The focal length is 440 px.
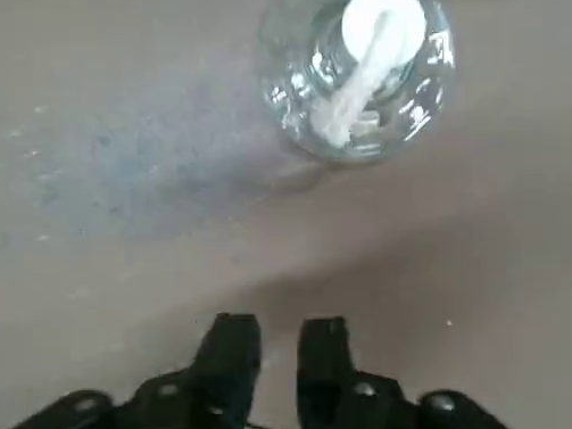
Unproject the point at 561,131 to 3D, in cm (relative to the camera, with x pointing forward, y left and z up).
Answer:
(21.4, -14.0, 4.2)

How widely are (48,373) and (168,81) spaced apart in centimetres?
16.4

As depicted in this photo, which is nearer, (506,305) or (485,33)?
(485,33)

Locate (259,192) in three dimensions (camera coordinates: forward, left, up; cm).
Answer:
(22.2, 1.3, 1.1)

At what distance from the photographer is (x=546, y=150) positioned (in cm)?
21.6

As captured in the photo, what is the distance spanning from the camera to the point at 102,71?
21.4 centimetres

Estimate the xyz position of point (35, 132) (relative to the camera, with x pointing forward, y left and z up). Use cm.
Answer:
(22.0, 12.2, 4.0)

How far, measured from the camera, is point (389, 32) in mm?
115

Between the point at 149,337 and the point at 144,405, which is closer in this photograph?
the point at 144,405

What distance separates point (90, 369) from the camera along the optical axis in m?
0.237

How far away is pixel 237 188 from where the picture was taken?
22.2 centimetres

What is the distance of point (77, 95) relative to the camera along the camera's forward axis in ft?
0.710

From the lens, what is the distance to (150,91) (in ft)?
0.707

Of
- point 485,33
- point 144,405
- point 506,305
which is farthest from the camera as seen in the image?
point 506,305

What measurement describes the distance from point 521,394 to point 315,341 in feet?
0.573

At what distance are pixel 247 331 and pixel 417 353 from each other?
0.447 feet

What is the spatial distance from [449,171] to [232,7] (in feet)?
0.439

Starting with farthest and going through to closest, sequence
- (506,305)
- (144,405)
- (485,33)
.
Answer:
(506,305), (485,33), (144,405)

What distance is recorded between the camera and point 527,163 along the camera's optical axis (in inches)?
8.53

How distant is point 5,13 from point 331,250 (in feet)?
0.637

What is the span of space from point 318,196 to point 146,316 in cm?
10.9

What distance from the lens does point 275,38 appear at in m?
0.204
